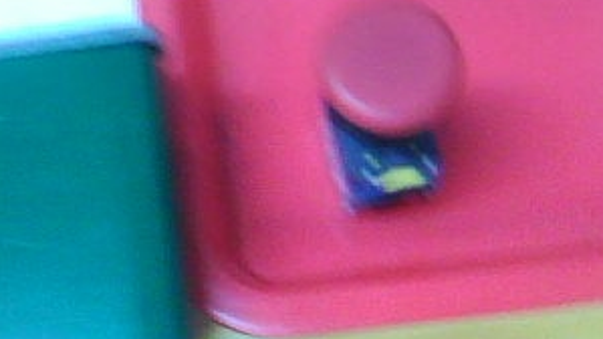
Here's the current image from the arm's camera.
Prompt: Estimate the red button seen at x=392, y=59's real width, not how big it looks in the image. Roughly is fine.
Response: roughly 4 centimetres

